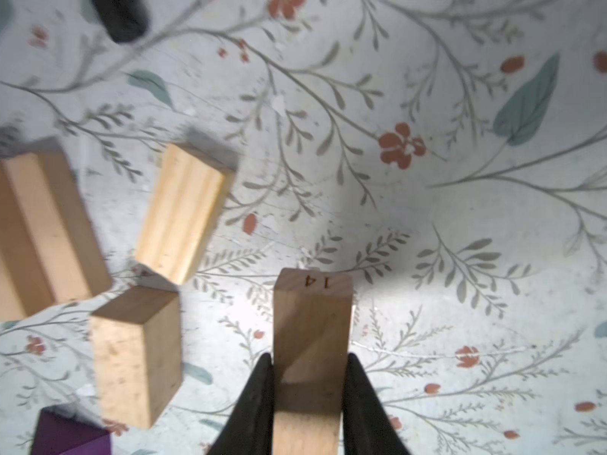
**Give me the range from the camera to the point at (555, 58).
[A] 4.3 centimetres [B] 9.4 centimetres [C] 13.9 centimetres [D] 6.3 centimetres**
B

**Need depth of the point at (257, 369) from the camera.
[A] 8.4 centimetres [B] 4.3 centimetres [C] 1.2 centimetres [D] 2.2 centimetres**
A

**Kindly provide the distance between the point at (257, 369) and the point at (294, 408).**
2.0 centimetres

**Give me the depth of the point at (260, 284).
[A] 13.9 centimetres [B] 8.9 centimetres [C] 21.7 centimetres**
A

**How far does the camera sit from the point at (476, 334)?
[A] 26.7 centimetres [B] 12.5 centimetres**
B

